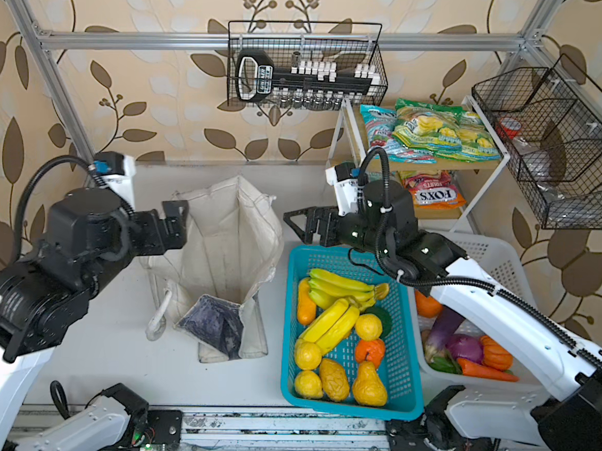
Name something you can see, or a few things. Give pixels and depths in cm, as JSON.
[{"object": "yellow-brown potato", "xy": [334, 373], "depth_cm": 77.9}, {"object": "green yellow packet", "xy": [477, 143], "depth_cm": 76.2}]
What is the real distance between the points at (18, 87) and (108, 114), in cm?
25.0
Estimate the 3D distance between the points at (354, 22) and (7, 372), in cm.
94.5
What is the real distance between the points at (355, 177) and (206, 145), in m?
0.65
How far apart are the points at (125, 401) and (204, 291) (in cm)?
29.9
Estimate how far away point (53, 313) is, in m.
0.36
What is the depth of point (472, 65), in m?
1.00
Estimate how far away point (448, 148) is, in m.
0.71
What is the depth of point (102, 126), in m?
1.17
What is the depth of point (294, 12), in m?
0.90
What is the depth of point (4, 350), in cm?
35.3
